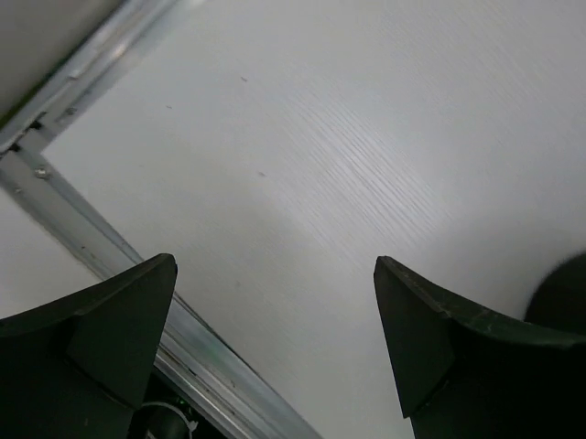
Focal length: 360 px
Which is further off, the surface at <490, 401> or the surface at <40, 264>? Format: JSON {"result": "surface at <40, 264>"}
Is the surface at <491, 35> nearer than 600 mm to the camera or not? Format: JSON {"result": true}
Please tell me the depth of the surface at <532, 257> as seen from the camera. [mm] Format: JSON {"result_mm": 352}
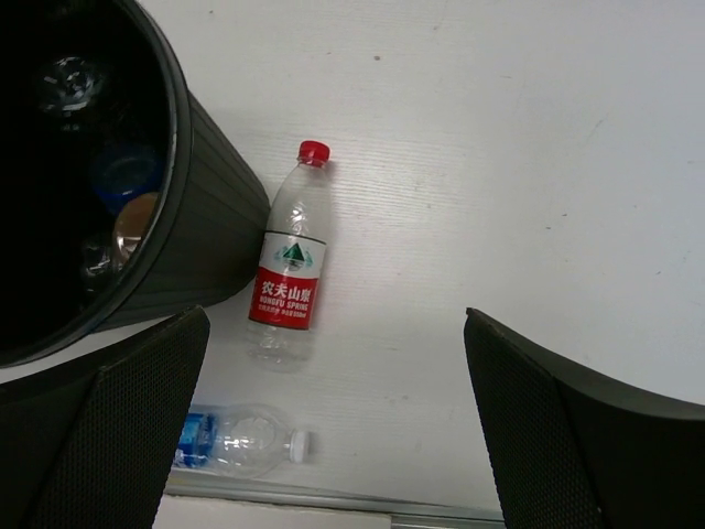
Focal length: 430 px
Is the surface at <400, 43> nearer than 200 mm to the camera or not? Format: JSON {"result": false}
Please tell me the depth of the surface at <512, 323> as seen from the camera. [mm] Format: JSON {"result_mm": 455}
